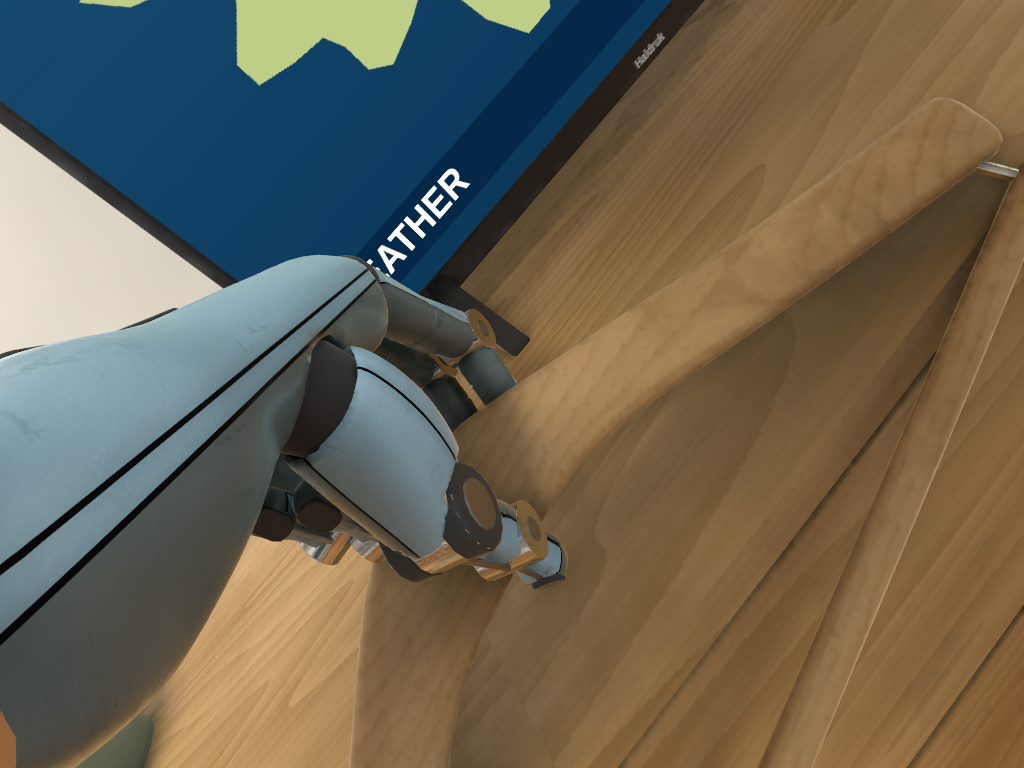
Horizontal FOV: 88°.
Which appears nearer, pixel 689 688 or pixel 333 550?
pixel 333 550

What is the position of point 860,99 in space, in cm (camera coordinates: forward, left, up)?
(28.0, -18.5, 15.1)

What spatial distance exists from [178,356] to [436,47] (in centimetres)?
37.9

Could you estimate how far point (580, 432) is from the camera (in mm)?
181

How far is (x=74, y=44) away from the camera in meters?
0.298

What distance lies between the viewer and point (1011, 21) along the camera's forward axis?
23.7cm

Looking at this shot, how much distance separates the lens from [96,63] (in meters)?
0.303

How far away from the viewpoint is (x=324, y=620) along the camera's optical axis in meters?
0.331

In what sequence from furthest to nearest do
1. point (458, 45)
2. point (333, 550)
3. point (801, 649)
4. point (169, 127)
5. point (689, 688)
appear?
1. point (458, 45)
2. point (169, 127)
3. point (801, 649)
4. point (689, 688)
5. point (333, 550)

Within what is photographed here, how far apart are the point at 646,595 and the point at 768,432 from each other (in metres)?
0.074

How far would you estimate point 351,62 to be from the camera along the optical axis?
35.3 centimetres

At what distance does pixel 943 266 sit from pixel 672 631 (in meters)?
0.158

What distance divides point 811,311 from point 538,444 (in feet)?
0.416

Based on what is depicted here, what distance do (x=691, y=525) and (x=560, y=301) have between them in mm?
222

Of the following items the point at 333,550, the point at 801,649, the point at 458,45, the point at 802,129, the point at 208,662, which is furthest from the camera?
the point at 208,662

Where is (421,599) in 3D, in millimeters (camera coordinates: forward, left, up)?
(177, 31, -73)

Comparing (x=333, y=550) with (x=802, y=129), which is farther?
(x=802, y=129)

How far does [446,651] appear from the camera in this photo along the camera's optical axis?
0.171 meters

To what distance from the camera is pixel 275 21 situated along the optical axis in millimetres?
331

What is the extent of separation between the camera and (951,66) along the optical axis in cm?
24.6

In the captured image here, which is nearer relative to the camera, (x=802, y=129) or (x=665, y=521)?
(x=665, y=521)

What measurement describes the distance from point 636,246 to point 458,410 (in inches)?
8.06

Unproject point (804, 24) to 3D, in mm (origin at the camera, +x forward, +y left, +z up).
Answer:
(384, -214, 263)
